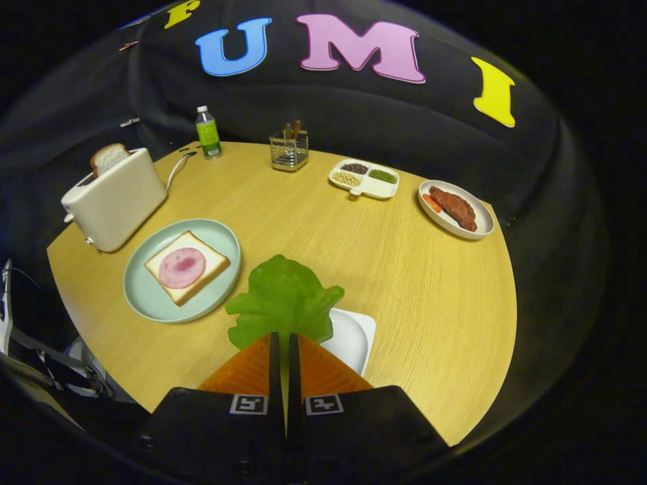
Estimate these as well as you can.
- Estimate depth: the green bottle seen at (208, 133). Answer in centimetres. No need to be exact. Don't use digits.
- fifty-two centimetres
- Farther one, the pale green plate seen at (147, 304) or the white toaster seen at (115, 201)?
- the white toaster
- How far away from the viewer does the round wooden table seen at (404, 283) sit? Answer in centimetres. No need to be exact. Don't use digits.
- twenty-nine centimetres
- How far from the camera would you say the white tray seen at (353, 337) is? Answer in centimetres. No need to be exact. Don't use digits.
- twenty-three centimetres
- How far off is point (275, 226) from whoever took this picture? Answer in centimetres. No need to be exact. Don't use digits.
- thirty-seven centimetres
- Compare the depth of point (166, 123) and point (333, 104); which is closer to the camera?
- point (333, 104)
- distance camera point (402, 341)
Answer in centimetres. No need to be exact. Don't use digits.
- twenty-three centimetres
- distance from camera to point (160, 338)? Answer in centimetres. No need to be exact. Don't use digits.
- twenty centimetres
